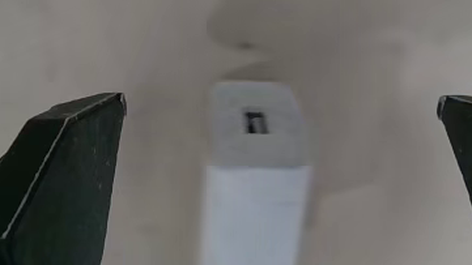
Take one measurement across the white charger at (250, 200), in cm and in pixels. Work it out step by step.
Real span ≈ 2.2 cm
Endpoints: (203, 196), (306, 205)
Apparent span = √((306 - 203)² + (205 - 196)²) = 103 px
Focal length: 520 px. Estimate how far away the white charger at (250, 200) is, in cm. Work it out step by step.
Depth = focal length × real span / apparent span = 520 × 2.2 / 103 = 11.1 cm
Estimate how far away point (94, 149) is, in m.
0.087
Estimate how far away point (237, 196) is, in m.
0.106
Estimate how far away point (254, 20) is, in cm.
12.9
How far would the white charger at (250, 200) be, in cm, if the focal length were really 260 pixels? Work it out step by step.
Depth = focal length × real span / apparent span = 260 × 2.2 / 103 = 5.6 cm
